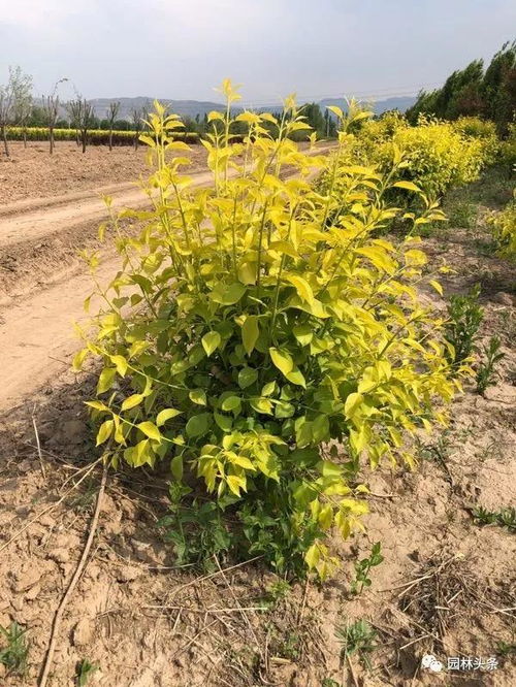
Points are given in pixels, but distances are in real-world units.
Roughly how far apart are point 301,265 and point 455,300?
2.19m

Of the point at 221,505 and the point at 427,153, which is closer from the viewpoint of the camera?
the point at 221,505

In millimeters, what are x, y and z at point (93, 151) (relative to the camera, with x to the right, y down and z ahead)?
(-7361, -8607, 24062)

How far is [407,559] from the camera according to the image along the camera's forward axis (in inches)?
92.4

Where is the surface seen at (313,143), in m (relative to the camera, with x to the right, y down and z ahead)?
(0.21, -0.76, 2.06)

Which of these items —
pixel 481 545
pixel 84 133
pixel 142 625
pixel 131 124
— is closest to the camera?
pixel 142 625

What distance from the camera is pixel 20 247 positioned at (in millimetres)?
6535

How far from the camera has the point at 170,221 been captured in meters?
2.07

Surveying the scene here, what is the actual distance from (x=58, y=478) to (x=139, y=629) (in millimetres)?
781

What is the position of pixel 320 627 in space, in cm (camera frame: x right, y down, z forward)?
(24, 108, 205)

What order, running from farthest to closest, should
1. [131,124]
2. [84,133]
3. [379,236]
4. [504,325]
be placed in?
[131,124], [84,133], [379,236], [504,325]

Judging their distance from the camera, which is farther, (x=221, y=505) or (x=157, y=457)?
(x=157, y=457)

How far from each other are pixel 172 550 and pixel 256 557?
343 mm

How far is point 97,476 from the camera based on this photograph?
2.41 metres

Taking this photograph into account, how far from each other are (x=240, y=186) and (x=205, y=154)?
71.6 feet

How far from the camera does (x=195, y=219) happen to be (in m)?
2.01

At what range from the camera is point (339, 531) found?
2.42 m

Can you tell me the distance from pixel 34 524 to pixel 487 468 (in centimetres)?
224

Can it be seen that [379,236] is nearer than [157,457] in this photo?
No

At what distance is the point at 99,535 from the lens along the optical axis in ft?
7.18

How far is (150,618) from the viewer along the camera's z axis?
1980 millimetres

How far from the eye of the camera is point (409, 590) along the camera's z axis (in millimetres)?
2207

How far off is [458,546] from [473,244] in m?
5.14
